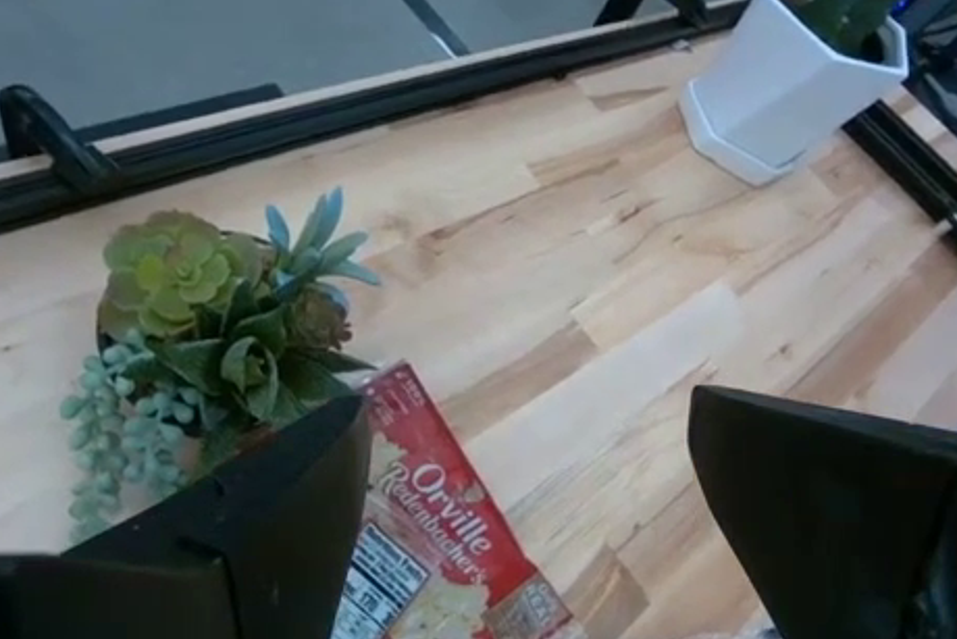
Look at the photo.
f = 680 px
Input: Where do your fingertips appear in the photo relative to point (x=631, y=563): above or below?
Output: above
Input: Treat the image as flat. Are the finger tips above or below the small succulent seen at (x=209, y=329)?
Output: below
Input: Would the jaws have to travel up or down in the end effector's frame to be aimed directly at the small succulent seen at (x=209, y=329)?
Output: down
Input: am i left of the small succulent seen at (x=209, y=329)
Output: no
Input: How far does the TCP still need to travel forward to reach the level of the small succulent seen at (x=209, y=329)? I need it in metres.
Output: 0.16
